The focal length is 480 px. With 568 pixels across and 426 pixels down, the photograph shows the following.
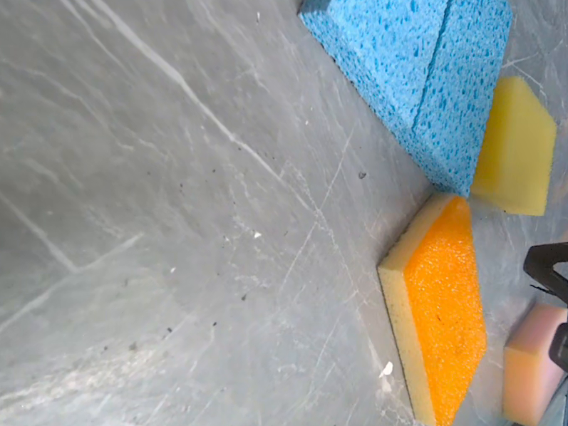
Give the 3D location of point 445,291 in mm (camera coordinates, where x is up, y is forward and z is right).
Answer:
(-41, 256, 90)

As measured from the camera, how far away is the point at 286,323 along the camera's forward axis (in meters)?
0.191

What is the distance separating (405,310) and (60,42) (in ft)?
0.609

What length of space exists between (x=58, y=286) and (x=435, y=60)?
18.9 cm

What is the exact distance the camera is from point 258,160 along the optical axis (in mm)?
172

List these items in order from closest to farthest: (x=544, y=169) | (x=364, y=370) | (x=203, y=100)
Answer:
(x=203, y=100) → (x=364, y=370) → (x=544, y=169)

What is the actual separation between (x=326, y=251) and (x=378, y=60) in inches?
3.05

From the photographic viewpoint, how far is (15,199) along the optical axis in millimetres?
117

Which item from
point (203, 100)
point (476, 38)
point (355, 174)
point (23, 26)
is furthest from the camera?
point (476, 38)

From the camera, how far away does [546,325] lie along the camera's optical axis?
43.2 centimetres

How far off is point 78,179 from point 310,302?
4.18 inches

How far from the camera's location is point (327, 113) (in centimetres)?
19.9

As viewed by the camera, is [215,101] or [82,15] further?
[215,101]

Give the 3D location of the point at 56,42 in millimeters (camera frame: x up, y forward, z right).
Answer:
(38, 121, -54)

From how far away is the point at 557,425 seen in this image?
62.4 centimetres

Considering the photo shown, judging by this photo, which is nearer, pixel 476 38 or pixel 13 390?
pixel 13 390

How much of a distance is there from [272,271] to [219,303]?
0.087 feet

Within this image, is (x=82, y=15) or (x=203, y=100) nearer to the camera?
(x=82, y=15)

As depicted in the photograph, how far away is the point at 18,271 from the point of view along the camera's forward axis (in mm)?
118

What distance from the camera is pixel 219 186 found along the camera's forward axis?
0.526ft

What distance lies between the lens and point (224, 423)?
0.560 ft

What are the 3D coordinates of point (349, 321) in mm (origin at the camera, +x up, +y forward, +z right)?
(-49, 225, 32)

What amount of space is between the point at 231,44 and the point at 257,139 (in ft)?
0.100
